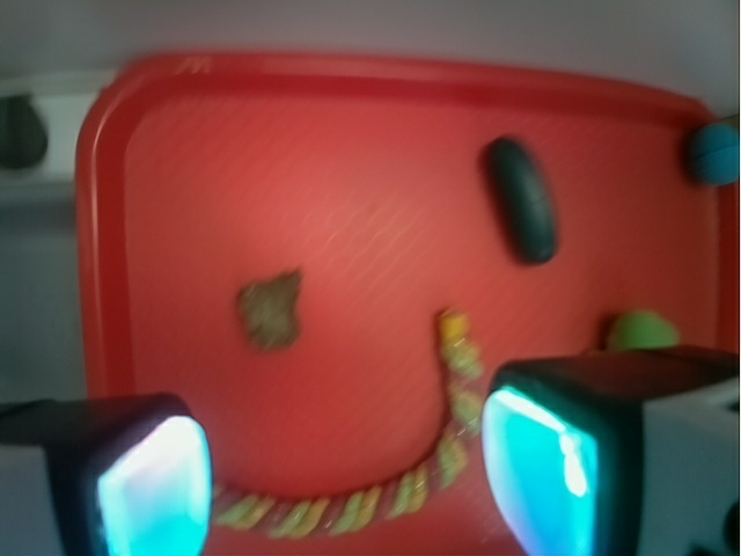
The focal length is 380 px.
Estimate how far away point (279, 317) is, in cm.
19.2
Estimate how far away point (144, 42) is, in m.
0.169
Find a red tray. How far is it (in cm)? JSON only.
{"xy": [233, 170], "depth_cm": 18.9}
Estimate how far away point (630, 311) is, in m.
0.229
